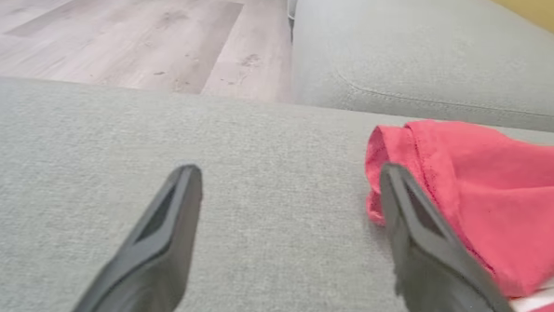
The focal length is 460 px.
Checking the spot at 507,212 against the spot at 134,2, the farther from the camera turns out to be the spot at 134,2.
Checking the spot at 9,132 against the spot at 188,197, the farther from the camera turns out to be the spot at 9,132.
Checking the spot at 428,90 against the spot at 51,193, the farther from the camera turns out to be the spot at 428,90.
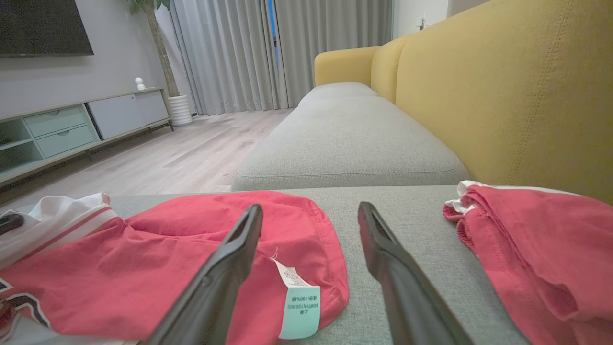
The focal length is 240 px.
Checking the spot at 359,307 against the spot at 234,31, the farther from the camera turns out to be the spot at 234,31.
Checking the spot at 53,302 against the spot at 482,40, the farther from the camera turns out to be the spot at 482,40.
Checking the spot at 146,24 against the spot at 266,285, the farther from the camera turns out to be the spot at 146,24.
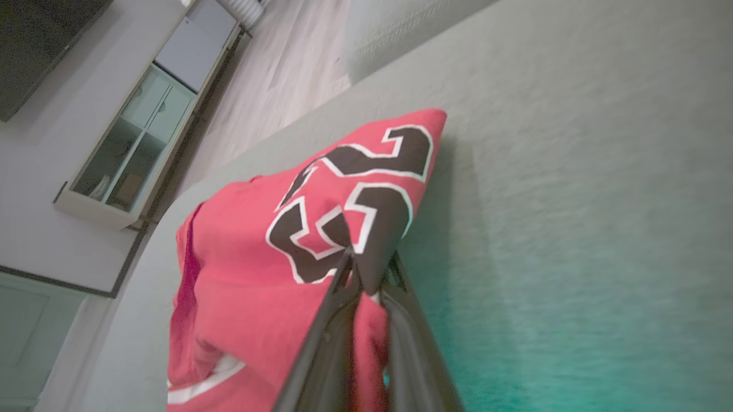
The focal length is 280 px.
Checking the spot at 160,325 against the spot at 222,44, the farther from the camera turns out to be the spot at 222,44.
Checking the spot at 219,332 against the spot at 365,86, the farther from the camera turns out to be the spot at 365,86.
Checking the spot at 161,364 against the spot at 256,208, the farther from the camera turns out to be the spot at 161,364.
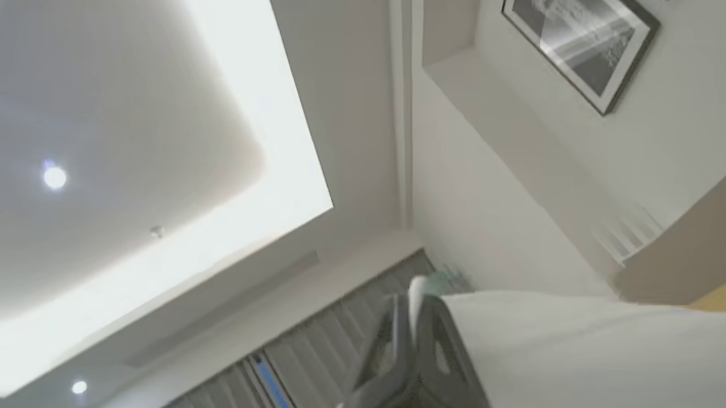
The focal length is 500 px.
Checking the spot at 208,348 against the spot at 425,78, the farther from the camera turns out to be the spot at 208,348.
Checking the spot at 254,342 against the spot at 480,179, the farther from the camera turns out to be the spot at 254,342.
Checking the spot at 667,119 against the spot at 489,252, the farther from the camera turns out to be the spot at 489,252.
